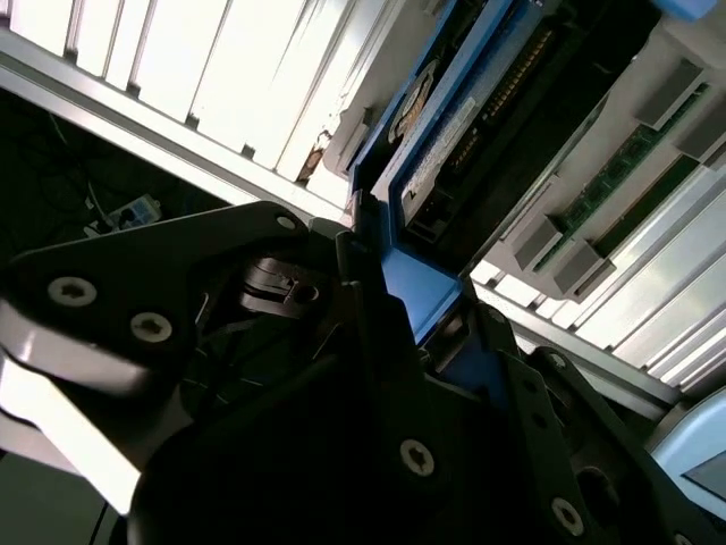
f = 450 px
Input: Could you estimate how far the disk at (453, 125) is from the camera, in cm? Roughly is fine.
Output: 13 cm
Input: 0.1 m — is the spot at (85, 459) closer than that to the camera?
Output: yes
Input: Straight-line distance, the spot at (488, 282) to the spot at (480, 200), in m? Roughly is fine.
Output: 0.22 m
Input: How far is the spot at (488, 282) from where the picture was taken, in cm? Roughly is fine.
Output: 34 cm
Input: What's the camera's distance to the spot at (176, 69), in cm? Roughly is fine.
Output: 27 cm
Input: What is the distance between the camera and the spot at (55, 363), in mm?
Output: 63 mm
